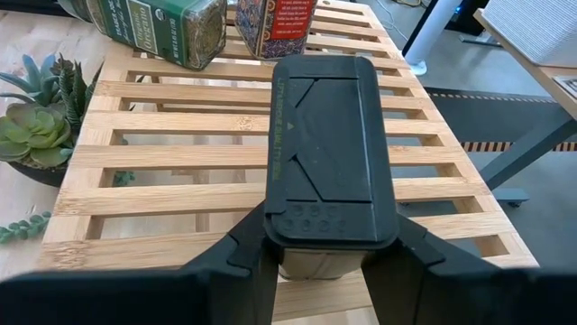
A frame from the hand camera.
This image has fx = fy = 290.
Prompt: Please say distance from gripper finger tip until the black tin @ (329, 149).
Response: about 4.3 centimeters

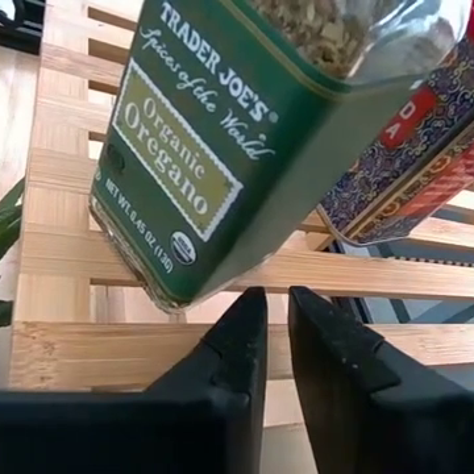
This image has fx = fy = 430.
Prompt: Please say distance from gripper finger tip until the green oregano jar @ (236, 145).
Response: about 5.2 centimeters

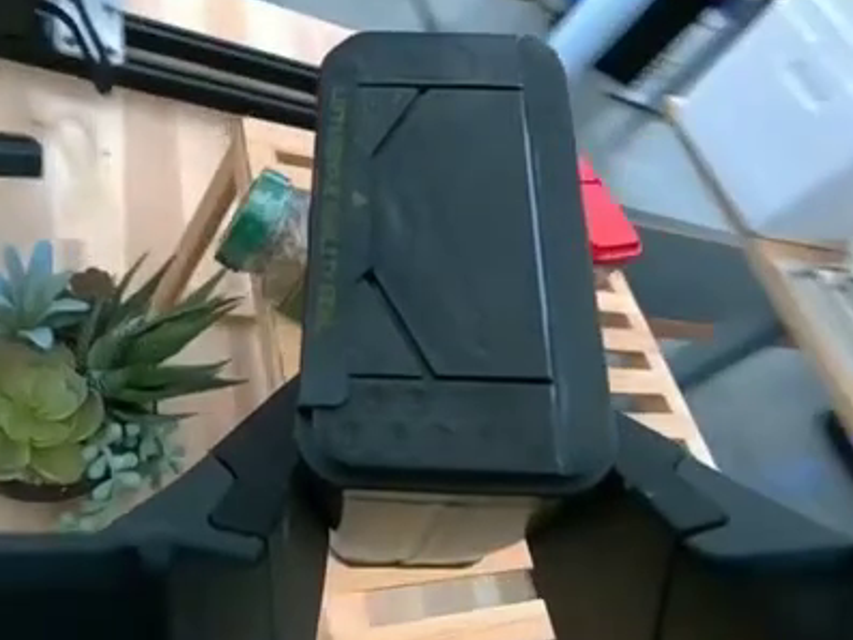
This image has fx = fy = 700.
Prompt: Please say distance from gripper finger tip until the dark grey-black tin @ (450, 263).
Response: about 4.0 centimeters

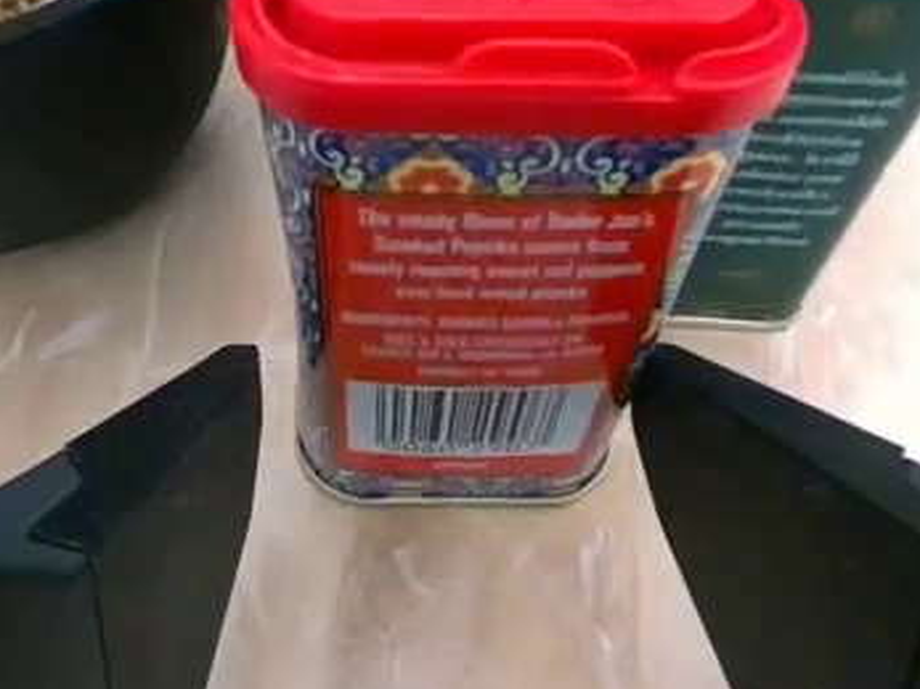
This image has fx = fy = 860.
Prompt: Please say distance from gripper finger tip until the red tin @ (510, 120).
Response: about 4.9 centimeters

